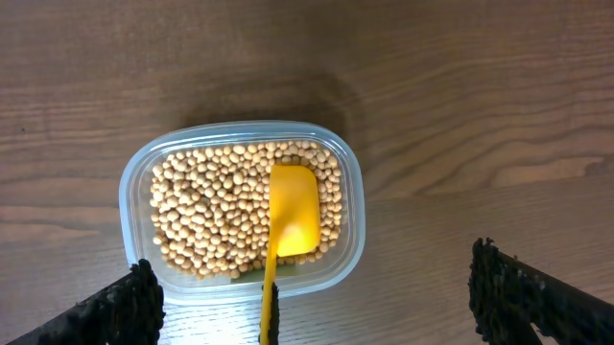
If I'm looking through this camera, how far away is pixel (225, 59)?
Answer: The estimated depth of pixel (225, 59) from the camera is 26.8 centimetres.
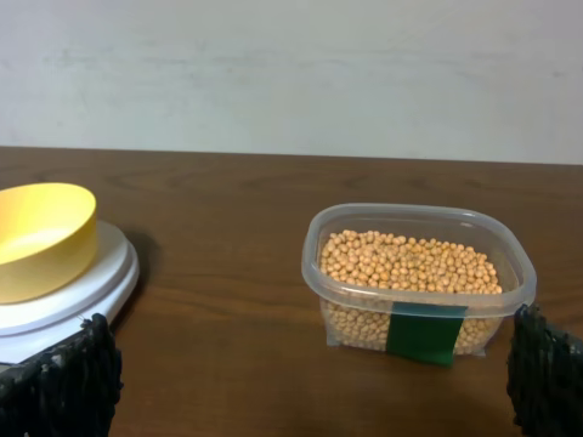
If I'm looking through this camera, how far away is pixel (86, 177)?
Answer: The estimated depth of pixel (86, 177) from the camera is 59.2 centimetres.
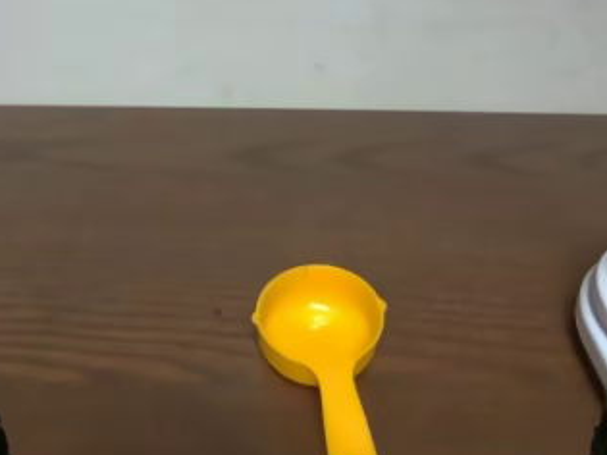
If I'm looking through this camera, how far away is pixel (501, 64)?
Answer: The estimated depth of pixel (501, 64) from the camera is 59.2 centimetres.
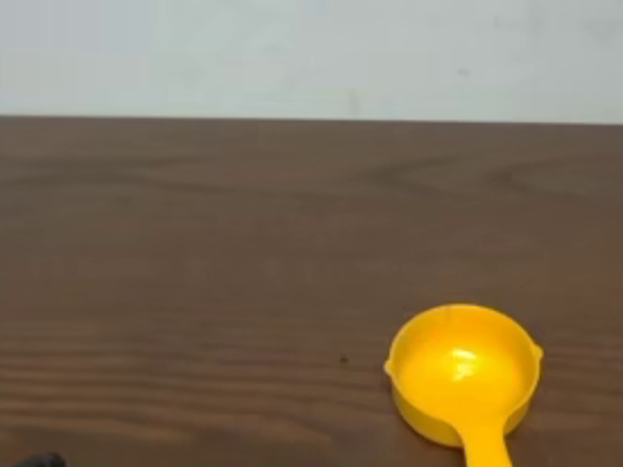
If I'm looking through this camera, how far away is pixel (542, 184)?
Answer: The estimated depth of pixel (542, 184) from the camera is 49.7 centimetres.
